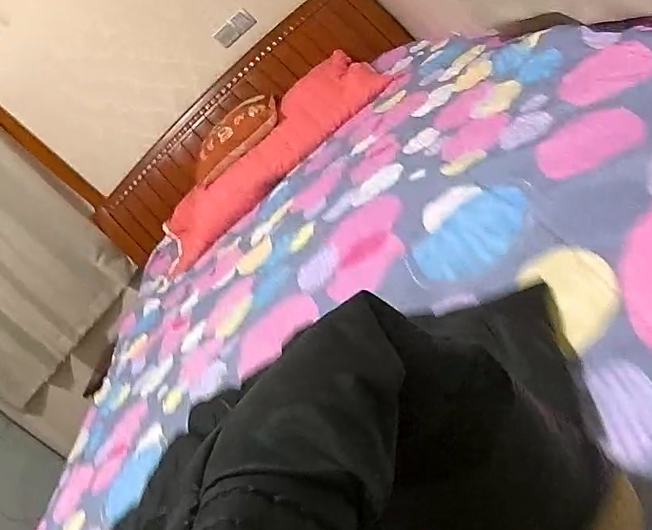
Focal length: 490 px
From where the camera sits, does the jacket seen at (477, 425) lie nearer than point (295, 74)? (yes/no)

Yes

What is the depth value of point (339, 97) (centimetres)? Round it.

Estimated at 141 centimetres.

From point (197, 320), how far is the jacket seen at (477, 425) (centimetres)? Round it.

Estimated: 94 centimetres.

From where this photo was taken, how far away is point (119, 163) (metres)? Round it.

It's 1.90 metres away.

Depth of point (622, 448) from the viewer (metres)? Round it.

Close to 0.22 metres.

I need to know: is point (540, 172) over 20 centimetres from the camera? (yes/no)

Yes

